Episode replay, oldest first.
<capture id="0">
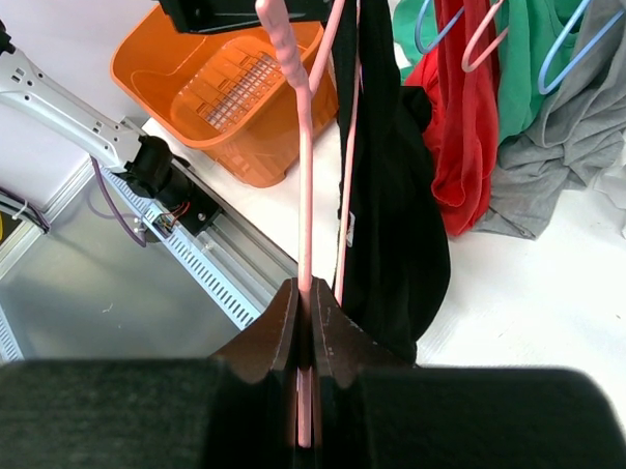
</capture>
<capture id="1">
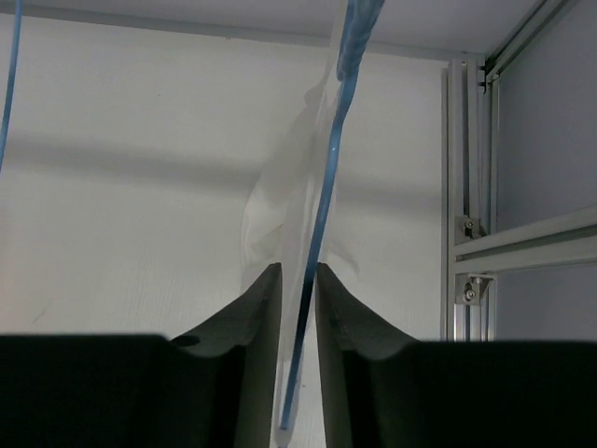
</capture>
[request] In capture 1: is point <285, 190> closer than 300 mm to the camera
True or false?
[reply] false
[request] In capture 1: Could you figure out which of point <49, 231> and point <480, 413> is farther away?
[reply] point <49, 231>
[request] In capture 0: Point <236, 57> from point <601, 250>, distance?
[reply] 711 mm
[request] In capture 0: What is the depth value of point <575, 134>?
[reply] 450 mm
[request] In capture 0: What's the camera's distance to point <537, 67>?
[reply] 341 mm
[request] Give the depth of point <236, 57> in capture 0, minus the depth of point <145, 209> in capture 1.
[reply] 281 mm
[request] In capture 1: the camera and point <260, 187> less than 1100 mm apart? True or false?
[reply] true
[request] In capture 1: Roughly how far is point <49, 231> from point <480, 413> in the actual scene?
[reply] 631 mm
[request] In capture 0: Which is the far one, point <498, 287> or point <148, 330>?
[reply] point <148, 330>
